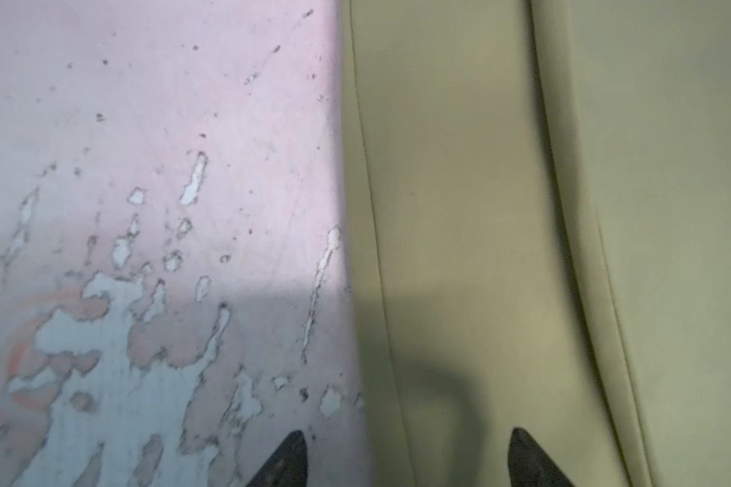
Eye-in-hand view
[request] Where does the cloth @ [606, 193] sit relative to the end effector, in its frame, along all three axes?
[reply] right by 7.3cm, up by 5.4cm, forward by 5.1cm
